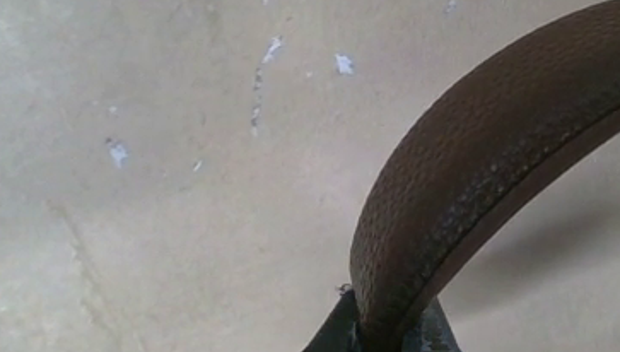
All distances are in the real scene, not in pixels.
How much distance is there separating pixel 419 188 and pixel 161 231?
13.7cm

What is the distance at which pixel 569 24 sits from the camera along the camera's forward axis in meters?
0.11

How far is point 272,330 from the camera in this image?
0.25 m

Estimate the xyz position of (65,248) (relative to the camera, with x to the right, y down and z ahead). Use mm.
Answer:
(-71, 22, 232)

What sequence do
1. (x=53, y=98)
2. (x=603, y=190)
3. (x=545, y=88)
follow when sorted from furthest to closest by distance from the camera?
(x=603, y=190) > (x=53, y=98) > (x=545, y=88)

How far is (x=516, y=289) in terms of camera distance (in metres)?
0.25

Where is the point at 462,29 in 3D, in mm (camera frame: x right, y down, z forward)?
(48, -46, 226)

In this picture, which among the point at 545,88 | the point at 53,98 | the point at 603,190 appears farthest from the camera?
the point at 603,190

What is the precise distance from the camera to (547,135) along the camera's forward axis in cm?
10.1

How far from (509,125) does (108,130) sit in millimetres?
147

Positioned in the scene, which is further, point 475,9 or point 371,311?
point 475,9

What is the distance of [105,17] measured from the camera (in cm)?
21.6

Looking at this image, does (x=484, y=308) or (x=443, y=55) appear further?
(x=484, y=308)

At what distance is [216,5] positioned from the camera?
0.22 meters

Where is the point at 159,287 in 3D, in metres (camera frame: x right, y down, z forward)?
(-0.045, 0.035, 0.238)

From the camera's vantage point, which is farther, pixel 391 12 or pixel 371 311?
pixel 391 12

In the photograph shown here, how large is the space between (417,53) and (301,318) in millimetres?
94

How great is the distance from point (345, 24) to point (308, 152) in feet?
0.13

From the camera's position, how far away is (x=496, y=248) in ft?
0.81

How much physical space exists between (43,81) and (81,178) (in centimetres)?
2.9

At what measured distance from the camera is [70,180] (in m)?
0.23

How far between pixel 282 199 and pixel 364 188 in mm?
26

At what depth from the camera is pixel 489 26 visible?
22.7 cm
